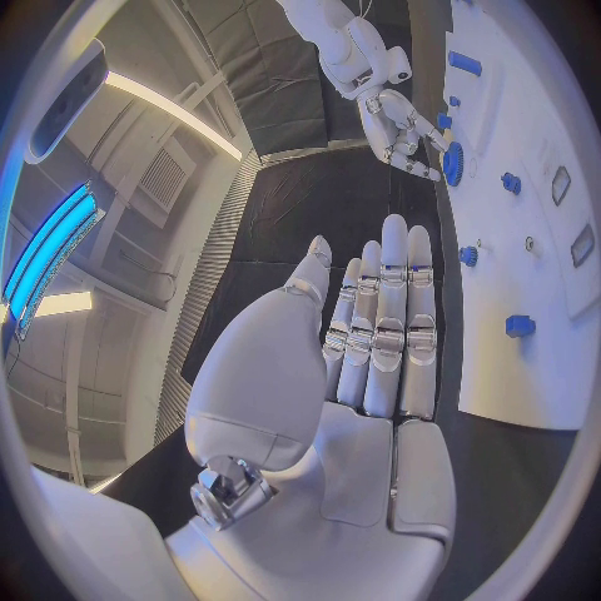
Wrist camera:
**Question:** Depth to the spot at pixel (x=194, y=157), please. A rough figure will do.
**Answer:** 68 inches

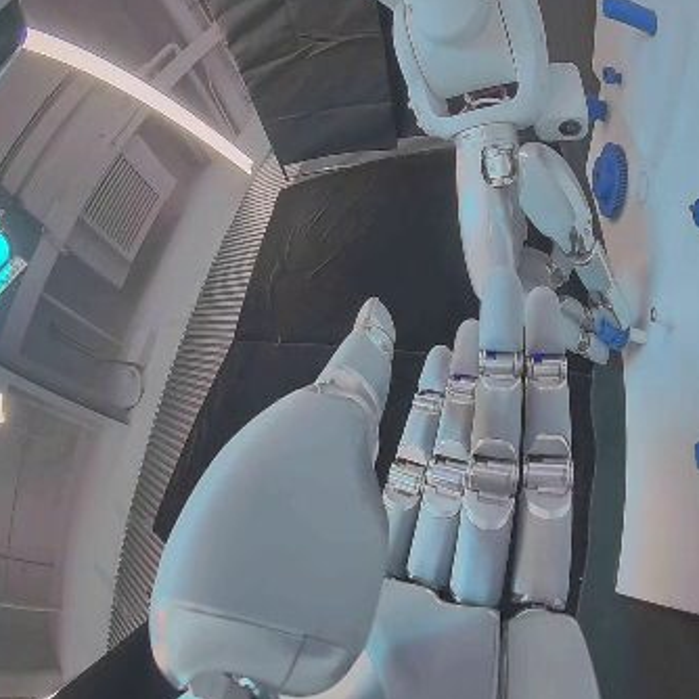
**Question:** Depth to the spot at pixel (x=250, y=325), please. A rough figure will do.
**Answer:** 48 inches

